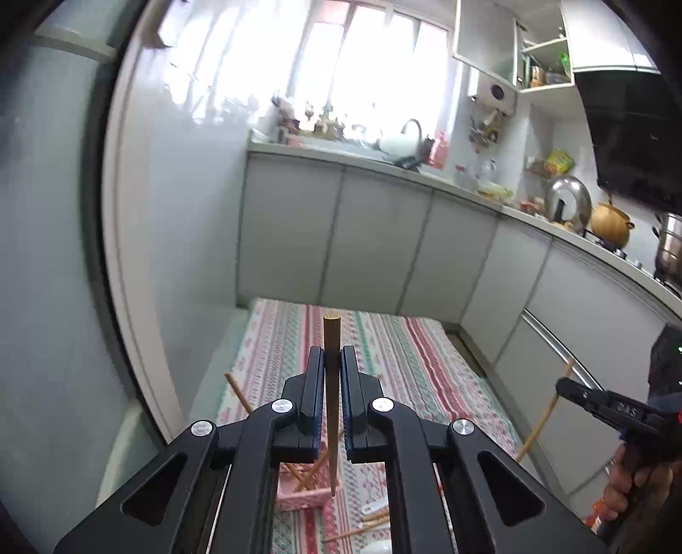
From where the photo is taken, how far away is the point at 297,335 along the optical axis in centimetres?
64.8

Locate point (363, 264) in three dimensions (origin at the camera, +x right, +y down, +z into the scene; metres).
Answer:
(0.137, -0.105, 1.177)

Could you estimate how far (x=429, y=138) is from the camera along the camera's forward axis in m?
1.438

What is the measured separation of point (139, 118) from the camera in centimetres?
14.7

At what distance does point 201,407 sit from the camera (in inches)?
27.73

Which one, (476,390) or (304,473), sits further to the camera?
(476,390)

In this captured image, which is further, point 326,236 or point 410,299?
point 410,299

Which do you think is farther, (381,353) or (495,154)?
(495,154)

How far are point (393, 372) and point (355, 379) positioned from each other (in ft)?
1.761

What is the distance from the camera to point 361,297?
125.1cm

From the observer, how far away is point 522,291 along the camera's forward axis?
2.998 feet

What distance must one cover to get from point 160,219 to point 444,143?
1.715 m

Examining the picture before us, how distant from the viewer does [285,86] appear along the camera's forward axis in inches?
48.01

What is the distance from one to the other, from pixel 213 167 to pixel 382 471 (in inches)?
32.52

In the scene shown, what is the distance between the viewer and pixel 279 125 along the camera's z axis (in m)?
1.343

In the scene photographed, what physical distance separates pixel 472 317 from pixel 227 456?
4.709ft

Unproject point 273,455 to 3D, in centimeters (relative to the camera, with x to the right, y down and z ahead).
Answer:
(-1.7, 4.9, 6.4)
